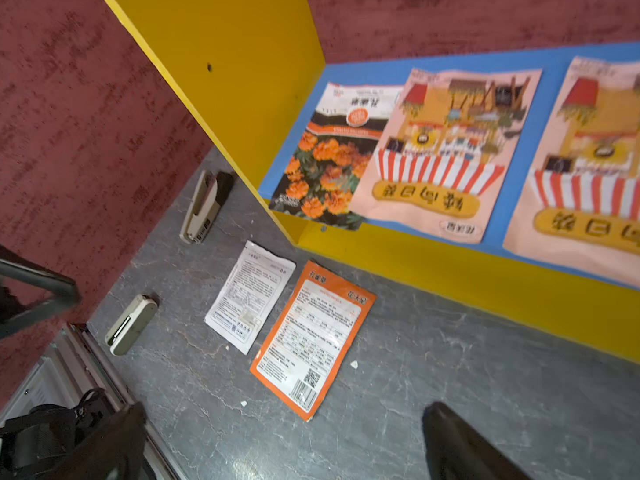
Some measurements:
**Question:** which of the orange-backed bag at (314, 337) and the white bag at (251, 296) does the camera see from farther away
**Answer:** white bag

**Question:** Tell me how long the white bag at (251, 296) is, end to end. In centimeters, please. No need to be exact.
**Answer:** 15

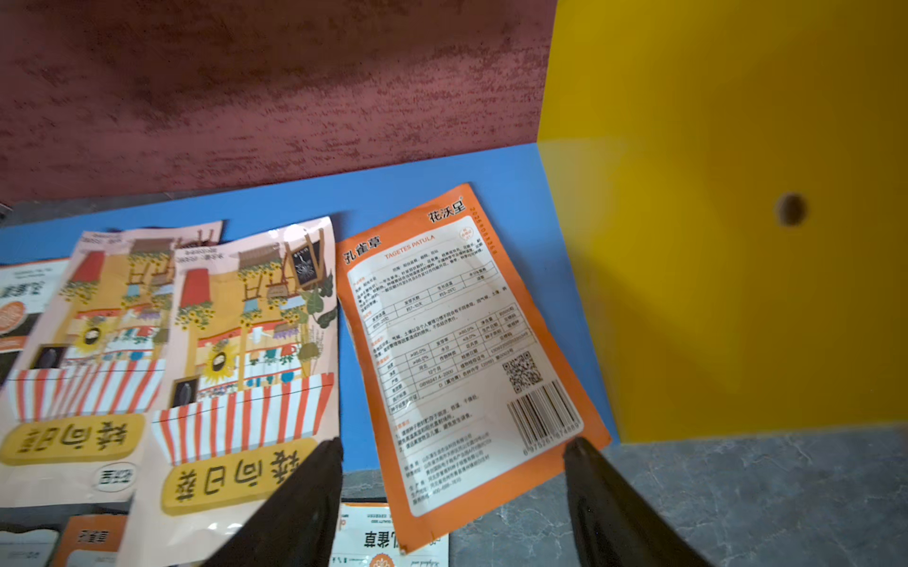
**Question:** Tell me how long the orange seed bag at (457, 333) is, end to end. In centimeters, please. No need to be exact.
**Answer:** 17

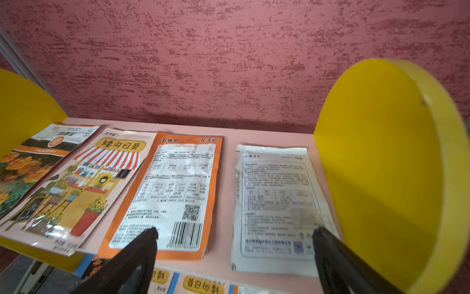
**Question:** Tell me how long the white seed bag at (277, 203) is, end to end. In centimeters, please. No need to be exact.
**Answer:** 15

